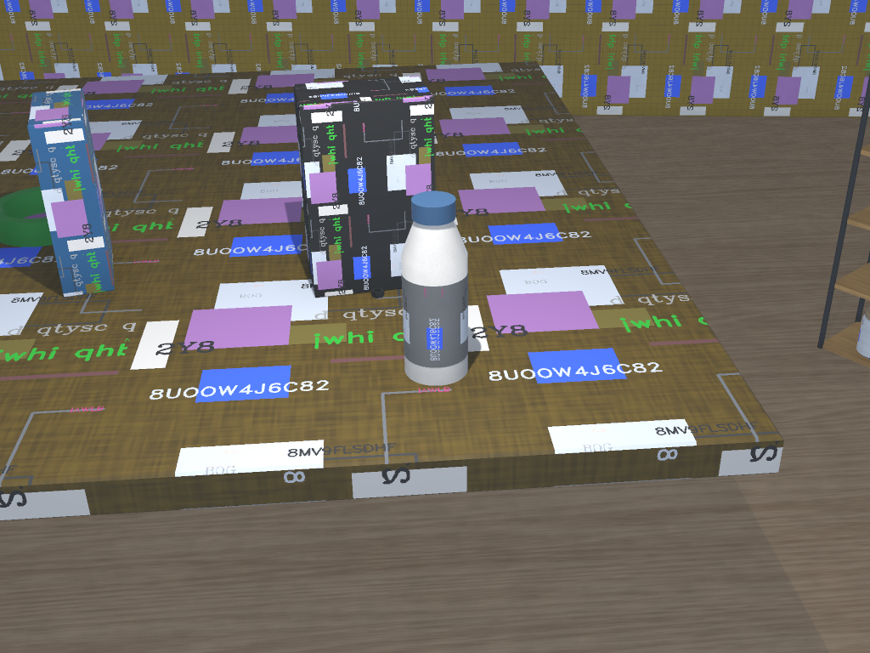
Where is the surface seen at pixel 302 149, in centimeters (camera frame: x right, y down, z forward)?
(-10.3, -13.8, 79.0)

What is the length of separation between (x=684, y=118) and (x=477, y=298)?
345.6cm

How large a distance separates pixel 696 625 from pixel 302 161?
1193 millimetres

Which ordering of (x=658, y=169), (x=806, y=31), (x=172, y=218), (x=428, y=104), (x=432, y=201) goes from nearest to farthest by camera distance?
(x=432, y=201) → (x=428, y=104) → (x=172, y=218) → (x=658, y=169) → (x=806, y=31)

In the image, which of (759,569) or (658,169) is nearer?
(759,569)

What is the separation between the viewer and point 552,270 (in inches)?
34.98

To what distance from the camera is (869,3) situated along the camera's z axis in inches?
150.88

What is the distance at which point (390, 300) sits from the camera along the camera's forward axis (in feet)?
2.768

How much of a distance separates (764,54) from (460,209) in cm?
332.9

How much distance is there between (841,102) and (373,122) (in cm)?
370.1

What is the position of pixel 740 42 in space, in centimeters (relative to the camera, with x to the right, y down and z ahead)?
(118.2, -110.0, 393.6)

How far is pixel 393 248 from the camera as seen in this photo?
2.763 feet

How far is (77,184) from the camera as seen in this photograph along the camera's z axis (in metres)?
0.818

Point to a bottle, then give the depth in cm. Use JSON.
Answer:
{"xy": [435, 292], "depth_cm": 69.1}

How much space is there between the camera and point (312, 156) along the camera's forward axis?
791mm

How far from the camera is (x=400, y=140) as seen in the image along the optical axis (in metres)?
0.799

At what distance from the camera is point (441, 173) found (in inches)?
43.45

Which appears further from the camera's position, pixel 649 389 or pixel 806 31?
pixel 806 31
